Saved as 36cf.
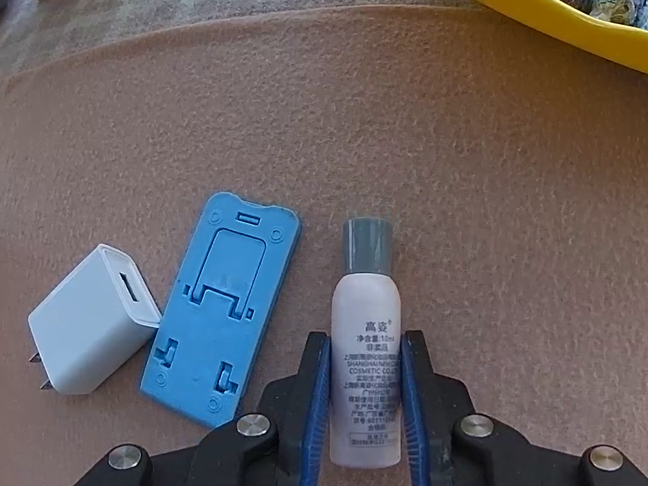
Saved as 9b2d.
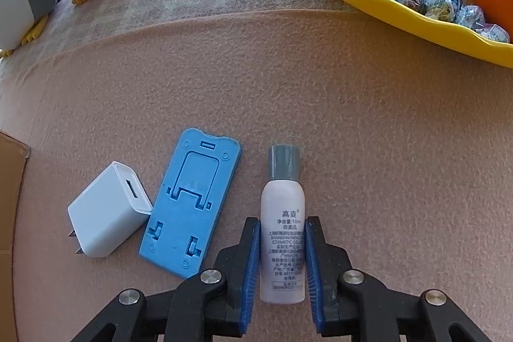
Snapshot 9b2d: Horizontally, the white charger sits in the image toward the left.
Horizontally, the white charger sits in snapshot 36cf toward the left.
